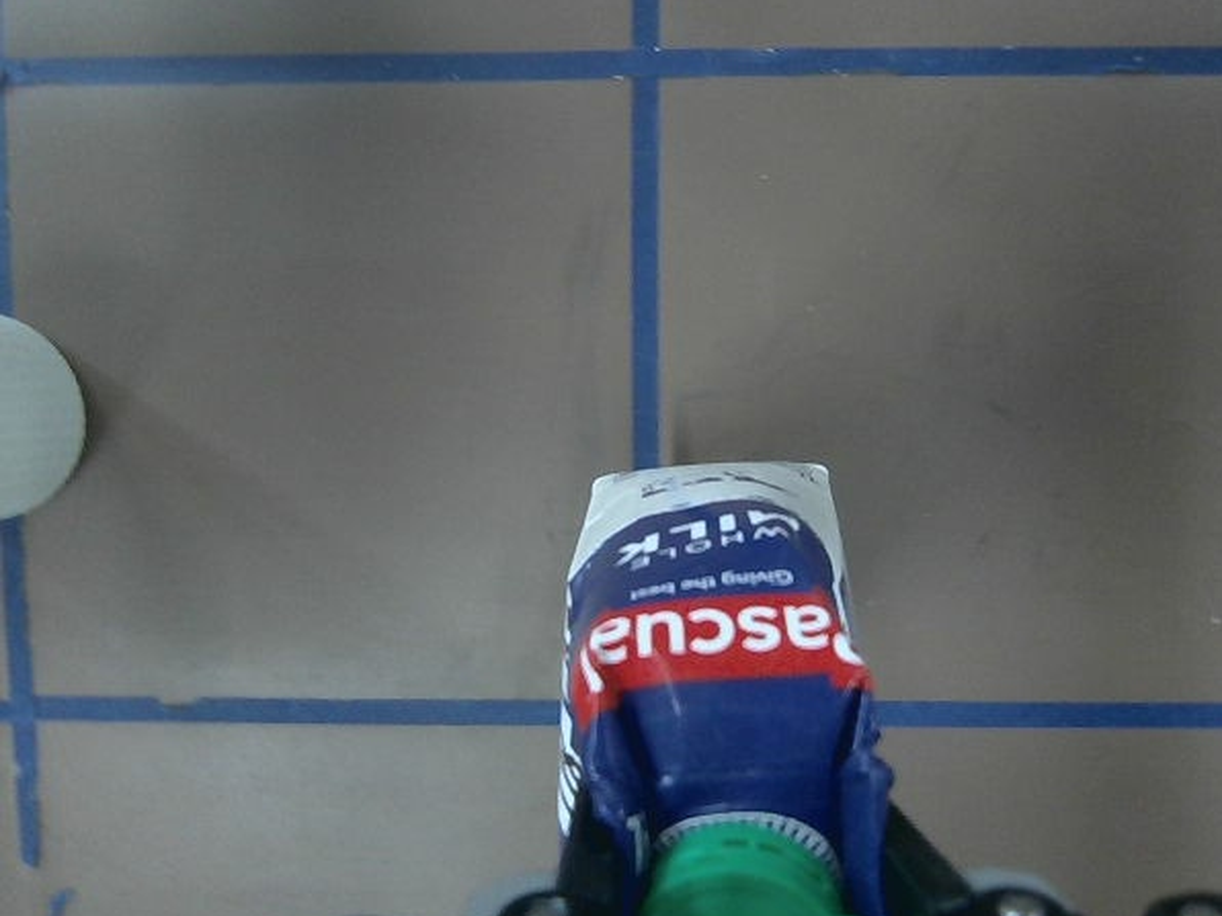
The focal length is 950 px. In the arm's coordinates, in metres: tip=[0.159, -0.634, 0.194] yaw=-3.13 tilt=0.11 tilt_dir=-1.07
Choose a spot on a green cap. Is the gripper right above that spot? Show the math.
Green cap: pixel (739, 894)
Spot straight below the gripper: (731, 829)
Gap right in the image ≈ 0.001 m
Gap up in the image ≈ 0.004 m
Image right, in the arm's axes = (cos(yaw), sin(yaw)) = (cos(-3.13), sin(-3.13)) = (-1.000, -0.012)
Image up, in the arm's axes = (-sin(yaw), cos(yaw)) = (0.012, -1.000)
Move = gap right × image right + gap up × image up = 0.001 × (-1.000, -0.012) + 0.004 × (0.012, -1.000) = (-0.001, -0.004) m
Target = tip + move = (0.159, -0.634) + (-0.001, -0.004) = (0.158, -0.638) m
Length of the move = √((-0.001)² + (-0.004)²) = 0.004 m
Lined up (within 0.02 m)? 0.004 < 0.02, so yes
